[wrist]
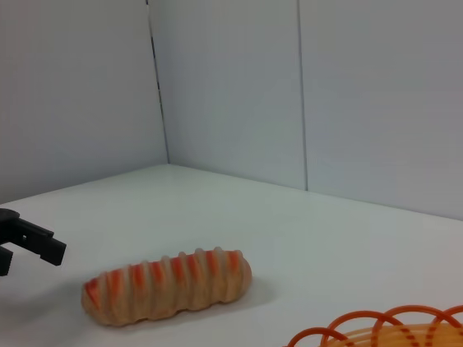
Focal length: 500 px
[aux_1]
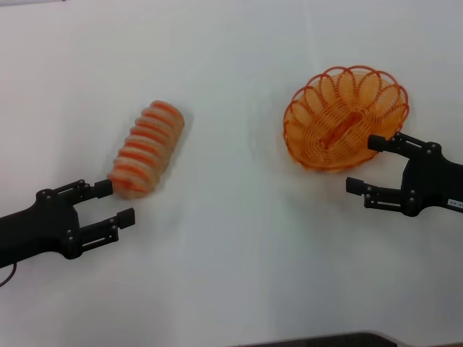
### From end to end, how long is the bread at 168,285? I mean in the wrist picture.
It's 14.7 centimetres long.

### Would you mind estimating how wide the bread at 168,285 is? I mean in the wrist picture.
Probably around 5.1 centimetres.

